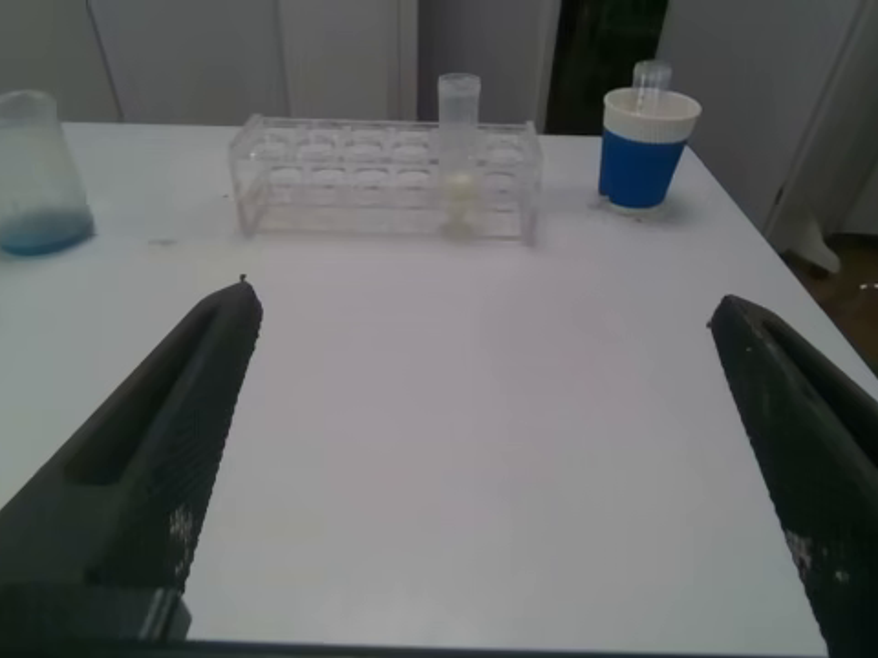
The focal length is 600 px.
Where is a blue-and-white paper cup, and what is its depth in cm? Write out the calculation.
Location: (646, 127)
Opposite edges: (603, 148), (681, 153)
Size in pixels = √((681 − 603)² + (153 − 148)²) = 78 px
Actual size ≈ 6.4 cm
Depth = focal length × actual size / size in pixels = 600 × 6.4 / 78 = 49.2 cm
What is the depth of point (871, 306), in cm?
160.7
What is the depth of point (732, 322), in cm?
11.0
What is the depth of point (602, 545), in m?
0.278
